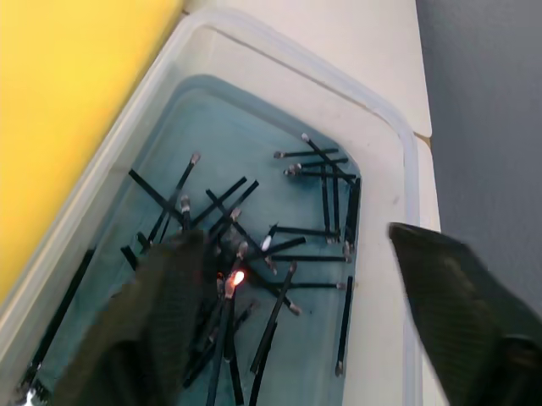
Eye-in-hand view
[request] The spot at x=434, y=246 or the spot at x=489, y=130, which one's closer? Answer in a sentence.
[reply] Of the spot at x=489, y=130 and the spot at x=434, y=246, nearest the camera position is the spot at x=434, y=246.
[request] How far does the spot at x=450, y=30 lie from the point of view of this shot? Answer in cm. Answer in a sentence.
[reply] The range from the camera to the spot at x=450, y=30 is 41.7 centimetres.
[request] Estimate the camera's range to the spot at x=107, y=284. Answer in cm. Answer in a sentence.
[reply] Measured from the camera, the spot at x=107, y=284 is 13.3 centimetres away.
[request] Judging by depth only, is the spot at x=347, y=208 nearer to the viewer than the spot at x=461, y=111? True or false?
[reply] true
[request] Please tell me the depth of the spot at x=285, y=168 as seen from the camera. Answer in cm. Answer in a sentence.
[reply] The spot at x=285, y=168 appears at a camera distance of 19.6 centimetres.
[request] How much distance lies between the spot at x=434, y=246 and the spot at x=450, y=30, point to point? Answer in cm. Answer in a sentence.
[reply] The spot at x=434, y=246 and the spot at x=450, y=30 are 45.2 centimetres apart.
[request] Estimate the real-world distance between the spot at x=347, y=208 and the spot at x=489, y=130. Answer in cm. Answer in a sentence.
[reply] Measured in 3D, the distance from the spot at x=347, y=208 to the spot at x=489, y=130 is 22.5 centimetres.
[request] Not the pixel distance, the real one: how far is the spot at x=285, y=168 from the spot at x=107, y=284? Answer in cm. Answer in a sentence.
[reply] Measured in 3D, the distance from the spot at x=285, y=168 to the spot at x=107, y=284 is 11.2 centimetres.
